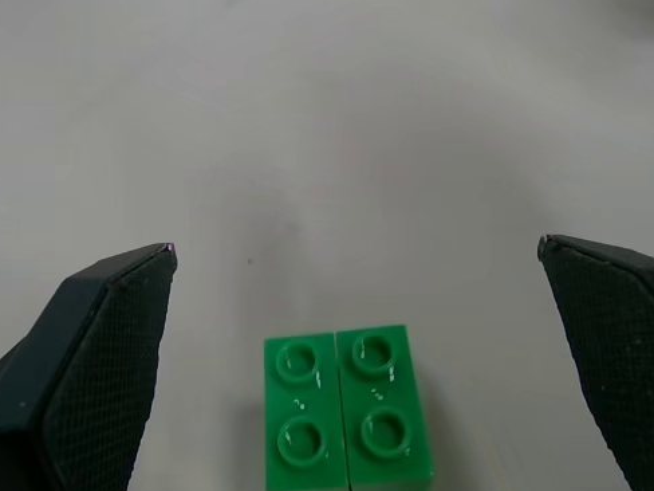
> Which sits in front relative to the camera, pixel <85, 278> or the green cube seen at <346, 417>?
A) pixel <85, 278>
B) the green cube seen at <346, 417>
A
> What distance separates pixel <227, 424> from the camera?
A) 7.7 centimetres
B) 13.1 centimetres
B
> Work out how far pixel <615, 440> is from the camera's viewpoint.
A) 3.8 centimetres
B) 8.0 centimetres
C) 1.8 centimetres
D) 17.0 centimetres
B
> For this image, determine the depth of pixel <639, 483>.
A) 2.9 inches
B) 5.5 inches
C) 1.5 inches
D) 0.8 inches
A
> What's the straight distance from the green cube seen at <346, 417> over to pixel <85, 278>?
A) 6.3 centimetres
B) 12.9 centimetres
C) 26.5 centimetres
A
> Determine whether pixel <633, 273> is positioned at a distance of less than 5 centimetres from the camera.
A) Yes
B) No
B
